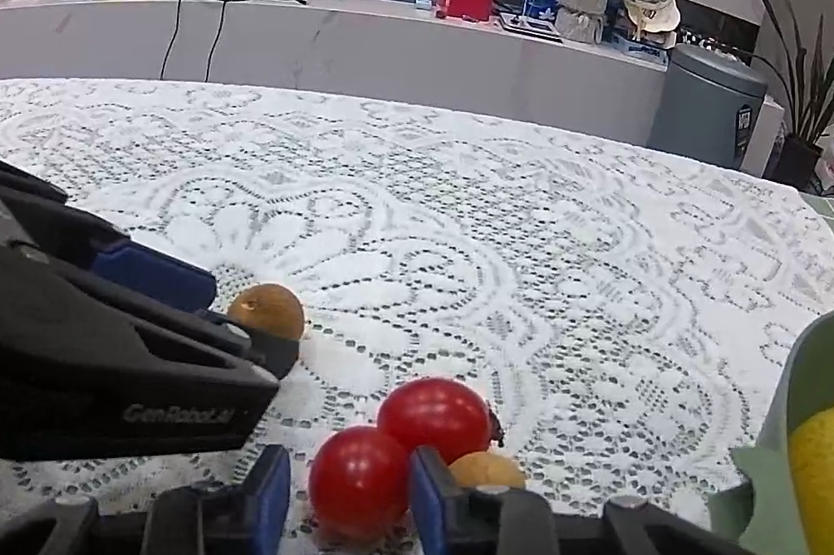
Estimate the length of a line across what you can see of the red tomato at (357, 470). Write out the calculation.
Physical span ≈ 3.2 cm
Edges: (356, 427), (360, 541)
Apparent span = √((360 − 356)² + (541 − 427)²) = 114 px
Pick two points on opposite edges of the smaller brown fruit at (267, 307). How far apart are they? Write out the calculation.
Physical span ≈ 2.5 cm
Edges: (237, 297), (305, 320)
Apparent span = √((305 − 237)² + (320 − 297)²) = 72 px
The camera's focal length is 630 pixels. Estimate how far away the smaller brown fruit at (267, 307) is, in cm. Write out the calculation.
Depth = focal length × physical span / apparent span = 630 × 2.5 / 72 = 21.9 cm
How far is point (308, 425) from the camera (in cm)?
20.5
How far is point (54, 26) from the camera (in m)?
1.39
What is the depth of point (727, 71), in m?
1.11
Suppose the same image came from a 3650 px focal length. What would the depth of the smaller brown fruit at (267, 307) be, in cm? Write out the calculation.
Depth = focal length × physical span / apparent span = 3650 × 2.5 / 72 = 126.7 cm
